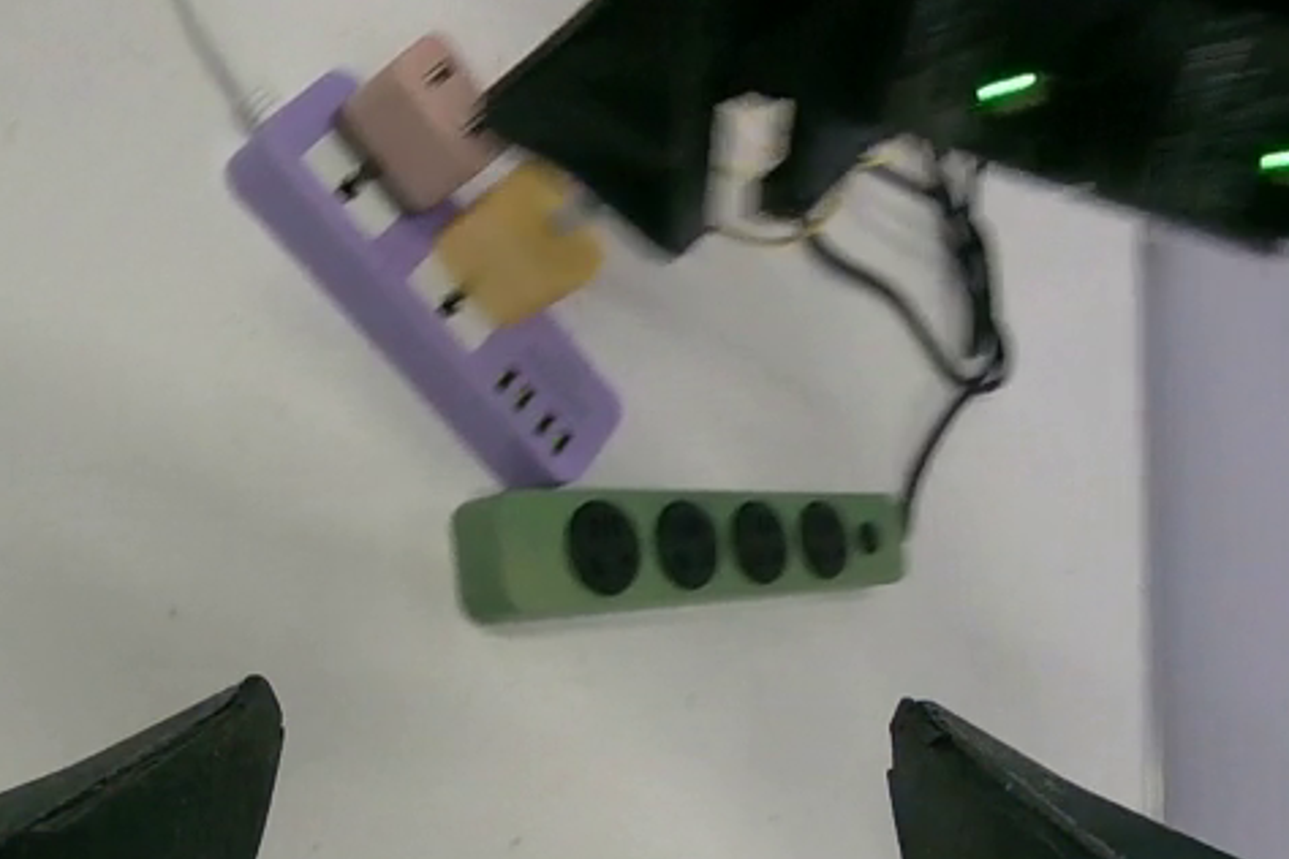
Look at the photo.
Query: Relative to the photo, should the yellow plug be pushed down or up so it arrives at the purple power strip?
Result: down
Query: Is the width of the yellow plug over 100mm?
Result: no
